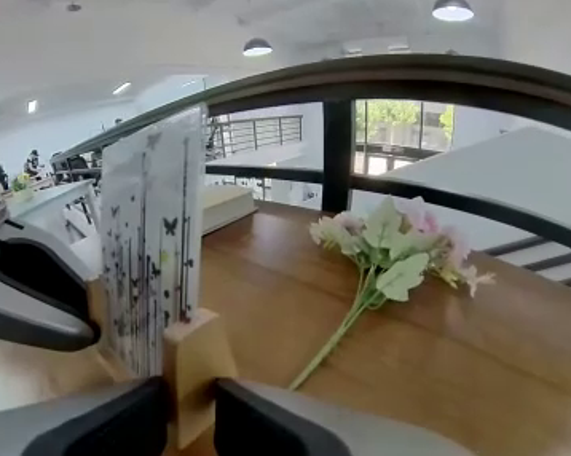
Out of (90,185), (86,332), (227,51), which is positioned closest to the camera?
(86,332)

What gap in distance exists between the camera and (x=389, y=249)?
27.9 centimetres

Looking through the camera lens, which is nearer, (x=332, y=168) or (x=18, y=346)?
(x=18, y=346)

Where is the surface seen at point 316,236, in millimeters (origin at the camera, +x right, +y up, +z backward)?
(47, -13, -377)

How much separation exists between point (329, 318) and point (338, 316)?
1.0cm

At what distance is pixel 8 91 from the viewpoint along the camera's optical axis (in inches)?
72.98

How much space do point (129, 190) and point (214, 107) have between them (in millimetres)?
624

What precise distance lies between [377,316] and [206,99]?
0.66 m

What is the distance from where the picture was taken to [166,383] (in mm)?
82

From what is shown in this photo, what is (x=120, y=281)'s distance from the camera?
0.10 m

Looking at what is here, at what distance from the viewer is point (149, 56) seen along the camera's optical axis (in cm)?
352.9

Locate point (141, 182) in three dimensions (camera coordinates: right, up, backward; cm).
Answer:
(-6.4, 2.3, -9.7)

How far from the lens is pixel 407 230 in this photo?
0.29 meters

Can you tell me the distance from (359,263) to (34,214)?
1.33 meters

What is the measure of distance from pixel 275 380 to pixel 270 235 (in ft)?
0.86

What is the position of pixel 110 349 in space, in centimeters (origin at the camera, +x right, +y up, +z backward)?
(-10.3, -7.6, -10.9)

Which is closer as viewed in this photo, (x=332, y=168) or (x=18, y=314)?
(x=18, y=314)

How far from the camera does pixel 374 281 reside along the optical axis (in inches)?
10.23

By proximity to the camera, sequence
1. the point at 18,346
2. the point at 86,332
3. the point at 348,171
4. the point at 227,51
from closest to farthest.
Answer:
the point at 86,332
the point at 18,346
the point at 348,171
the point at 227,51

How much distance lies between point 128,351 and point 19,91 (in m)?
4.76

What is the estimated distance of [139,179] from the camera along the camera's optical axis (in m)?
0.10

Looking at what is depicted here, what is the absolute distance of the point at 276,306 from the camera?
0.827ft
